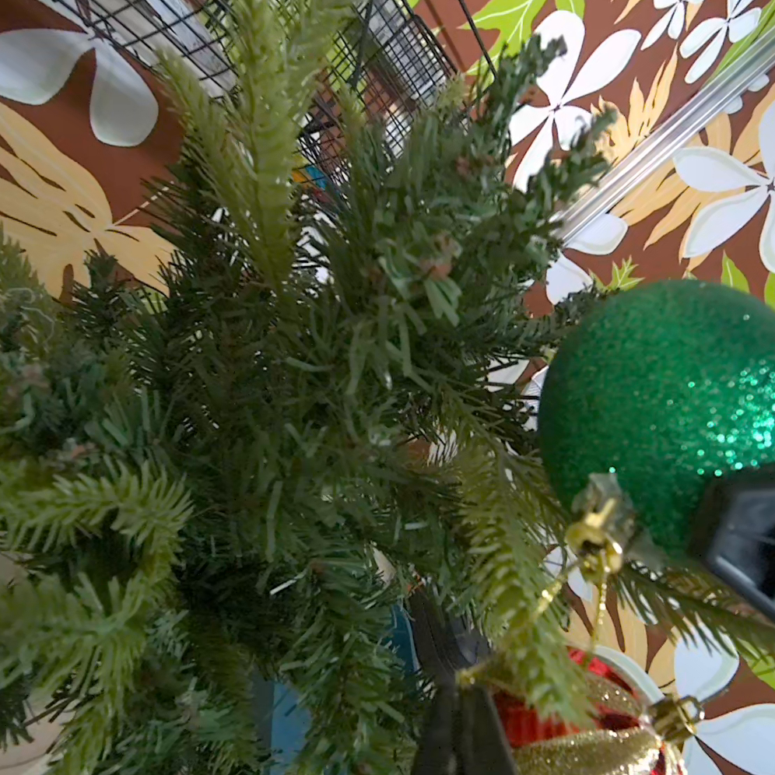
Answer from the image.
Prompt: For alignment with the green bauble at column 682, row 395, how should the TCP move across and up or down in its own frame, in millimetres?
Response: right: 39 and up: 51

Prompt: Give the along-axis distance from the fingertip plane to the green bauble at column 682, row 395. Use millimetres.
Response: 21

